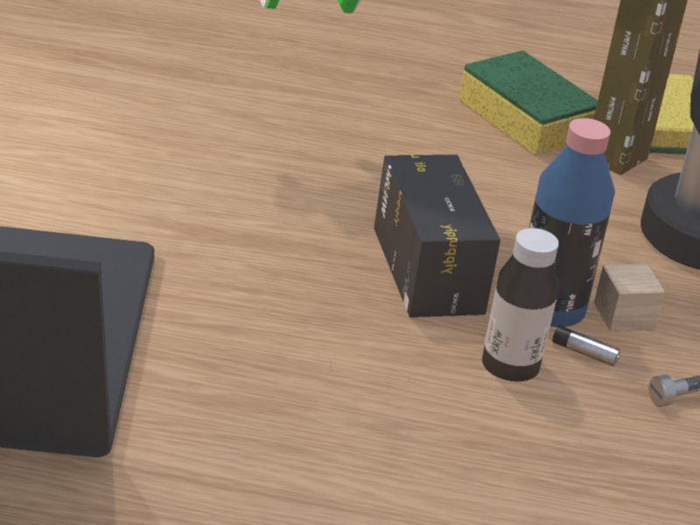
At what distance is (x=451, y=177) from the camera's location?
129.8 cm

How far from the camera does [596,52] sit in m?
1.67

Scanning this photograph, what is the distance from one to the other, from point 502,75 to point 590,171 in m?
0.34

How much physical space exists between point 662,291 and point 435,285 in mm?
175

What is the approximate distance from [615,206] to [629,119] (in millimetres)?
80

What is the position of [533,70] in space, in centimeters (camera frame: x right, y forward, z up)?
(17.1, 153.8, 17.9)

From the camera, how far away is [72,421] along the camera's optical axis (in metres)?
1.05

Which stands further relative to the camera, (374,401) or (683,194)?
(683,194)

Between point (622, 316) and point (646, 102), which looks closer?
point (622, 316)

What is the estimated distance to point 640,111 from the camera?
144.2cm

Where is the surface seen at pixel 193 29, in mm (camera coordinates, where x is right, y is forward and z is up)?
(-152, 1613, 228)

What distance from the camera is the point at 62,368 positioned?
99.1cm

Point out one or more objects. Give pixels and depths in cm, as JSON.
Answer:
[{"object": "bottle", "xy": [522, 308], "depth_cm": 117.1}, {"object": "sponge", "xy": [525, 100], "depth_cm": 148.8}]

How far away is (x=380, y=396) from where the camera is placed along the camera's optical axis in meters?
1.18

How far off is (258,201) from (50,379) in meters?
0.40

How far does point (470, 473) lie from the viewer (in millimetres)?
1118

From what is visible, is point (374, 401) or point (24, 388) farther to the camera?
point (374, 401)

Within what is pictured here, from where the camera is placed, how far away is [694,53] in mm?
1696
